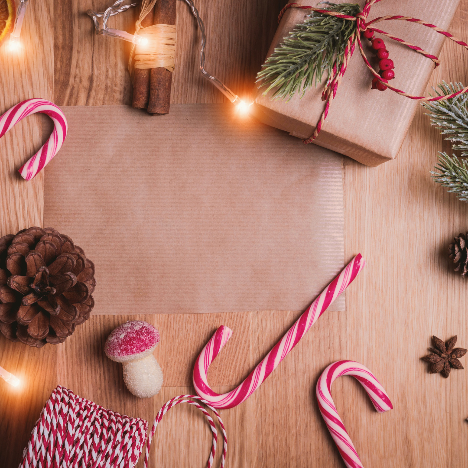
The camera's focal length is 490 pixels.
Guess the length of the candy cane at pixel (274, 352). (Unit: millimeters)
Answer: approx. 130mm
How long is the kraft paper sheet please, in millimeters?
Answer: approx. 191mm
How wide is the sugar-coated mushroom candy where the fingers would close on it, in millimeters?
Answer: approx. 29mm
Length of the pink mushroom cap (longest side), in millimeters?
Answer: approx. 33mm
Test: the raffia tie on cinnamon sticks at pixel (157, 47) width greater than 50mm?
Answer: no
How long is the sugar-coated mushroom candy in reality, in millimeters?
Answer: approx. 46mm
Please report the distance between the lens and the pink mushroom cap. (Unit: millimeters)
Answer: approx. 284mm
